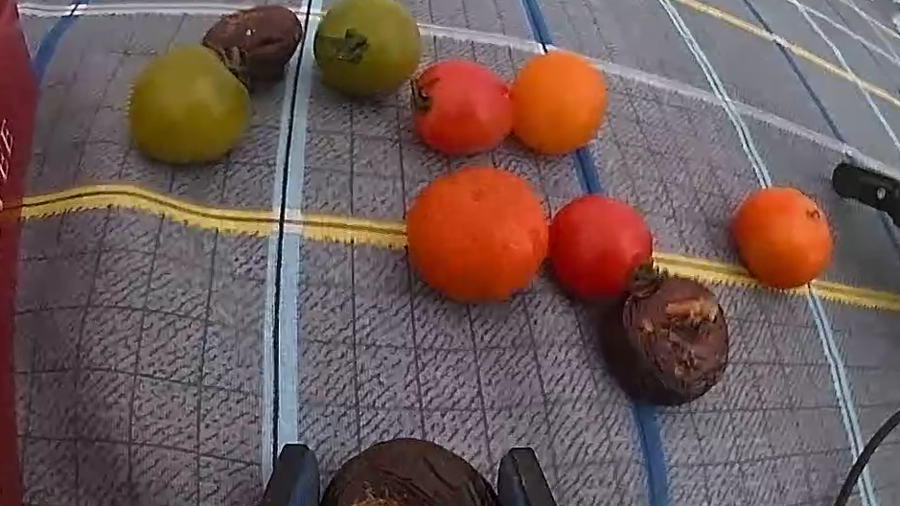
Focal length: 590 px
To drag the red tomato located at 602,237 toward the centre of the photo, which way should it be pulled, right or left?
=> left
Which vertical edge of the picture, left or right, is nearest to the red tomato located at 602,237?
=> right
